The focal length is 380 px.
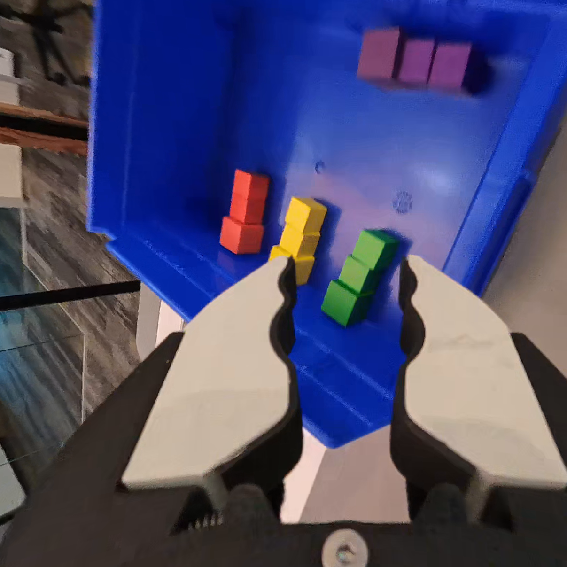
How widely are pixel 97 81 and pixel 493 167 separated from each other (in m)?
0.28

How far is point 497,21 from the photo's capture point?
15.7 centimetres

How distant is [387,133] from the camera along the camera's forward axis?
0.24 m

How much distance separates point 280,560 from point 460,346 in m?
0.06

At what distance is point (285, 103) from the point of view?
30.6 cm

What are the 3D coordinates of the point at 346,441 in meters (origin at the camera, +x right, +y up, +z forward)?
(0.033, -0.077, 0.179)

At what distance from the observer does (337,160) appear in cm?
27.6

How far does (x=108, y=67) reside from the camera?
298mm

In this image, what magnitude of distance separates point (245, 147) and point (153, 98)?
7.6cm

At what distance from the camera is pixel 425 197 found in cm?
22.9

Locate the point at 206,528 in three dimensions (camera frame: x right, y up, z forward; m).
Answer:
(-0.009, -0.033, 0.053)

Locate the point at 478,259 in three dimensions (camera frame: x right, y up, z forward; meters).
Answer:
(0.094, 0.011, 0.166)

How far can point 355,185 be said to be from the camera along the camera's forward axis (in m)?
0.27

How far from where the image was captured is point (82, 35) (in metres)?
2.45

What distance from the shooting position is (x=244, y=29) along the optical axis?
12.89 inches
